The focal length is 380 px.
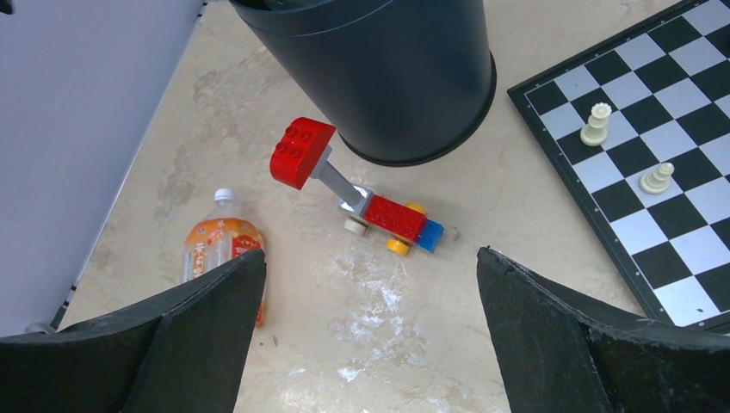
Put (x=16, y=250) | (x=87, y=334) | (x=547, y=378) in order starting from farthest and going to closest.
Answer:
(x=16, y=250) → (x=547, y=378) → (x=87, y=334)

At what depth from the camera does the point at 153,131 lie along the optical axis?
712mm

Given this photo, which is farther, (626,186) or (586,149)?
(586,149)

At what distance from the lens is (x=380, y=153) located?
0.477m

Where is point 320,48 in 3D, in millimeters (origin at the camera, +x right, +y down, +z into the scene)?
(-43, -135, 309)

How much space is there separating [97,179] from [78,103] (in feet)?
0.459

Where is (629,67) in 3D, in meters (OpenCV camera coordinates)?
(0.286, -0.160, 0.409)

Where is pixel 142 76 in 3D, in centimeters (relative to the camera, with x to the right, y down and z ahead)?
(-46.1, -27.2, 74.3)

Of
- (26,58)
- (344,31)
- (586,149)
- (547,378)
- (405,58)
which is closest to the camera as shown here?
(547,378)

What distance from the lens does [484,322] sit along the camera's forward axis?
1.329 feet

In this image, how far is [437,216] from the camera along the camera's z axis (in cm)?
45.9

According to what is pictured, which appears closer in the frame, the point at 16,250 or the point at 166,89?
the point at 16,250

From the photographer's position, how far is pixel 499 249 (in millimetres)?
422

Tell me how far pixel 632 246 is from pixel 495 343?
0.312m

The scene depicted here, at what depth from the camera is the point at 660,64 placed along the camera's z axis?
1.307ft

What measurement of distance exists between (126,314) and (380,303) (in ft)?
1.265

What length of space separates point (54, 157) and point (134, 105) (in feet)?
0.566

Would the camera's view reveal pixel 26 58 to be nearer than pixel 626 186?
No

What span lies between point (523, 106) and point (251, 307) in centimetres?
41.3

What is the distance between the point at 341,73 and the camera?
1.101 feet

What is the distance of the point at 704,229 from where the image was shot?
1.119 ft

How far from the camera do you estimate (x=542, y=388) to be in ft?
0.305

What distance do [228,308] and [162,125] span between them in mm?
723
